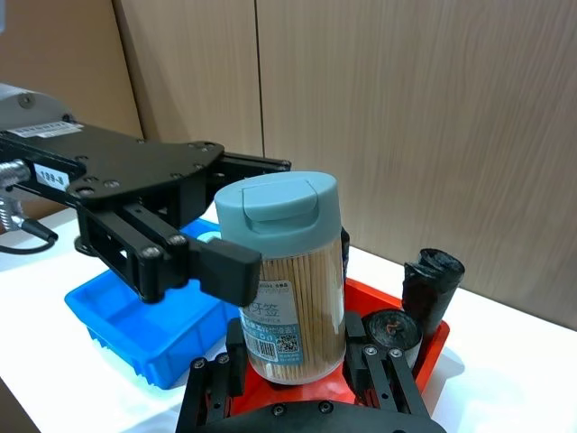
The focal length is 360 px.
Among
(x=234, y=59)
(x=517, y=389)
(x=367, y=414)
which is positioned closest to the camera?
(x=367, y=414)

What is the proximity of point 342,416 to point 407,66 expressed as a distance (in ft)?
1.556

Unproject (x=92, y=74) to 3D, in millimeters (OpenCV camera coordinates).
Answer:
(-434, -318, 785)

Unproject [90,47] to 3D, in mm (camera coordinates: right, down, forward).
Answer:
(-427, -370, 766)

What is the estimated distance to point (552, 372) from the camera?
0.437 meters

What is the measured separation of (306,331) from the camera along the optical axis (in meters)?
0.131

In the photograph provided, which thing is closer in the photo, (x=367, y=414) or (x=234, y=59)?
(x=367, y=414)

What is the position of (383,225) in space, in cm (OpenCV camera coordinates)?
(16.6, 1.4, 60.8)

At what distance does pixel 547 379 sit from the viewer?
42.9cm

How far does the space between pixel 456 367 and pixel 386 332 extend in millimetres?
228

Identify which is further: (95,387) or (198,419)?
(95,387)

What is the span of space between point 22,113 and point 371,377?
0.207 m

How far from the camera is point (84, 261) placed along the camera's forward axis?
647 millimetres

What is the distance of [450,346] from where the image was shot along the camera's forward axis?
47.0 centimetres

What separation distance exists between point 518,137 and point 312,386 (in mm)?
393

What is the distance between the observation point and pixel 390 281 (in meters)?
0.585

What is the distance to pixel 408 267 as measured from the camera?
0.369 m

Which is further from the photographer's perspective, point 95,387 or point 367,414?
point 95,387

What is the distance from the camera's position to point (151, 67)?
2.609 ft

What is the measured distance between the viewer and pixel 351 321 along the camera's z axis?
0.150 m

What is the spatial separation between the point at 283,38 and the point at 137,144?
0.468 metres

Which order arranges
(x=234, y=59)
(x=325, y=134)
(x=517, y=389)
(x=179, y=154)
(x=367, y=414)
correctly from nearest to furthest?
(x=367, y=414)
(x=179, y=154)
(x=517, y=389)
(x=325, y=134)
(x=234, y=59)

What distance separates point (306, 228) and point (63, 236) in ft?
2.481
